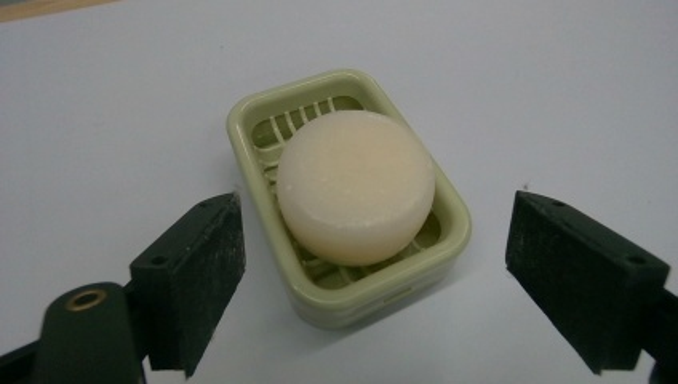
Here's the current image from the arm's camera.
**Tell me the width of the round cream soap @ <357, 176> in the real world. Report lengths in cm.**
That'd be about 6.4 centimetres.

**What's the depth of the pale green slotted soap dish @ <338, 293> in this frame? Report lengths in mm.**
It's roughly 133 millimetres from the lens.

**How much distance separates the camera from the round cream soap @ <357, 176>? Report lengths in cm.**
I'd say 13.9 centimetres.

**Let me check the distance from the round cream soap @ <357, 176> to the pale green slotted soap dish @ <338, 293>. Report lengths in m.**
approx 0.046 metres

